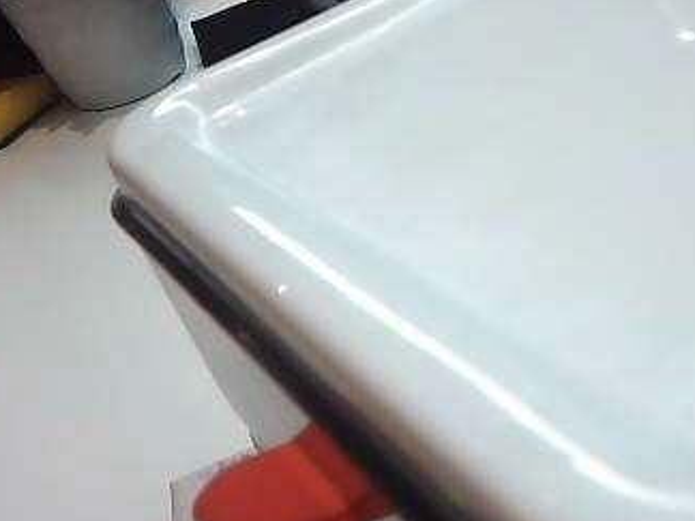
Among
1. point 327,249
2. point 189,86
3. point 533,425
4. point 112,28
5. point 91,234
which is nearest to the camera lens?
point 533,425

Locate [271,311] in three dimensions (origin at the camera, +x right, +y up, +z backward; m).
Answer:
(-0.008, -0.005, -0.102)

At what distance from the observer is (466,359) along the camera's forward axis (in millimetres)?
82

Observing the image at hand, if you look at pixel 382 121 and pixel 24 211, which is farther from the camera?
pixel 24 211

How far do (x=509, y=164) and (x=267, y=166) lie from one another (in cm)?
3.4

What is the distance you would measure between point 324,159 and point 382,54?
0.096ft

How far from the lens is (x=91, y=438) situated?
0.530 meters

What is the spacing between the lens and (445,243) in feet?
0.319

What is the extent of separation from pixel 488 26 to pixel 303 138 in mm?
34

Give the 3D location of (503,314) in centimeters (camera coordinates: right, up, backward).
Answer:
(1.4, -0.5, -8.6)

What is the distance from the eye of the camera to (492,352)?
0.082 meters

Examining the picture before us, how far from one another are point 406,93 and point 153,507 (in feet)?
1.241

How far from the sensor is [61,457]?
0.526 metres

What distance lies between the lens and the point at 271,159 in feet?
0.413

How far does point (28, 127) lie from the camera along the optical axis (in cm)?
99.1

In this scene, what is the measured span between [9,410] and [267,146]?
1.616 ft

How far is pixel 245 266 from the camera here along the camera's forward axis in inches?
4.23

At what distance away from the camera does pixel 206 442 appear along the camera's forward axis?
494 millimetres

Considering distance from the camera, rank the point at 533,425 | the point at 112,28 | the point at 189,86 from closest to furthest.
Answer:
the point at 533,425
the point at 189,86
the point at 112,28

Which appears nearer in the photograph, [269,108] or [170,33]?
[269,108]

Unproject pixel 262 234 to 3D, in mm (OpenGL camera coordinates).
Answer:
(-9, 3, -110)

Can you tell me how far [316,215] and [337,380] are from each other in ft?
0.081

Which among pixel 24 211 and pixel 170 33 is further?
pixel 170 33
